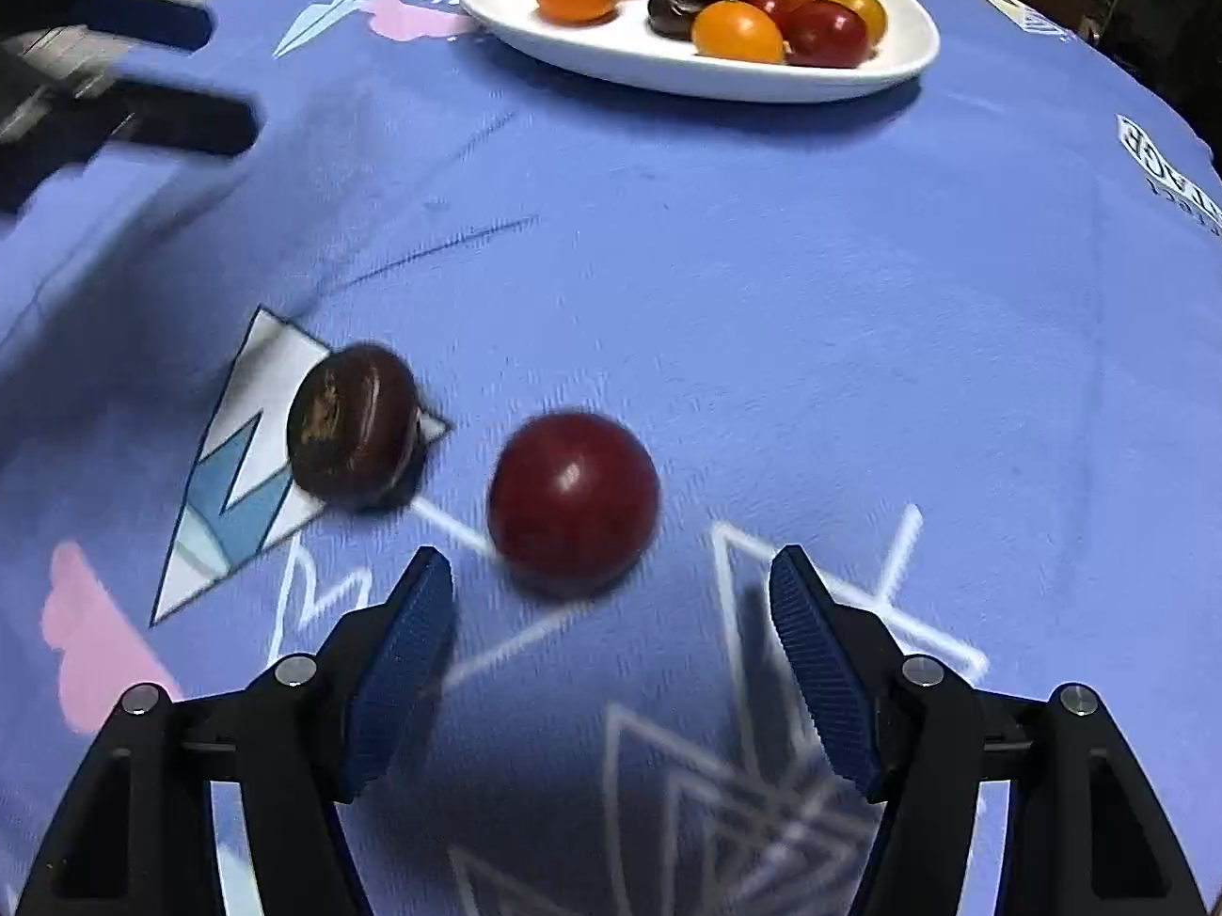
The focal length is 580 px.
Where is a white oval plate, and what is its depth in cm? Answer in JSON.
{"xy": [507, 3], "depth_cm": 25.1}
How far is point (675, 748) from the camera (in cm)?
11.8
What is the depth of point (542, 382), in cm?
16.0
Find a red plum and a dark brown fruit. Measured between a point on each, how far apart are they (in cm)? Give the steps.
Red plum: at (573, 497), depth ≈ 11.3 cm
Dark brown fruit: at (357, 426), depth ≈ 12.3 cm
Gap across the image ≈ 5.2 cm
Depth gap = 12.3 - 11.3 = 1.0 cm
Distance = sqrt(gap across the image^2 + depth gap^2) = sqrt(5.2^2 + 1.0^2) = 5.3 cm
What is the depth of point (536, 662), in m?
0.127
